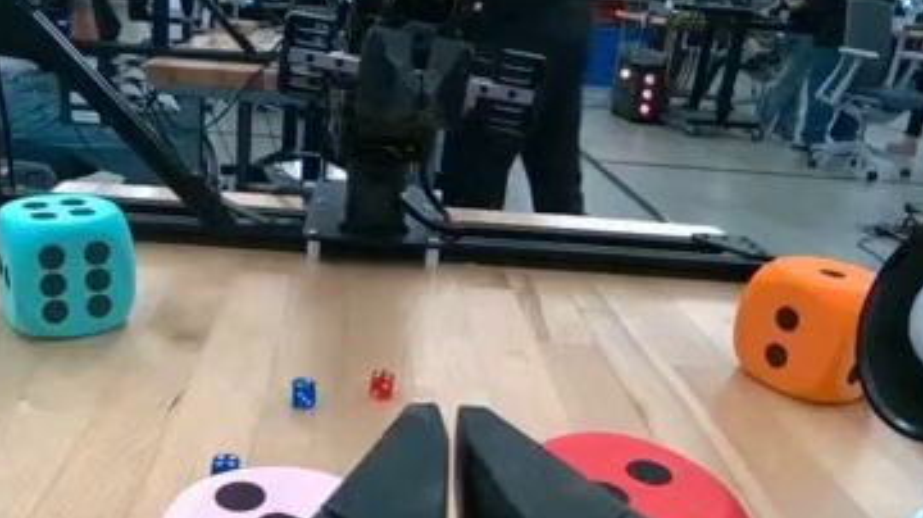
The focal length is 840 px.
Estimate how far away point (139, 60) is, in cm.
199.3
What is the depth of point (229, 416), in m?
0.48
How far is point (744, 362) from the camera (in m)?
0.59
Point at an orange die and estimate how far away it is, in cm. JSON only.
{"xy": [806, 291], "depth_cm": 54.9}
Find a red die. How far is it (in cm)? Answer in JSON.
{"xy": [670, 488], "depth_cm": 30.3}
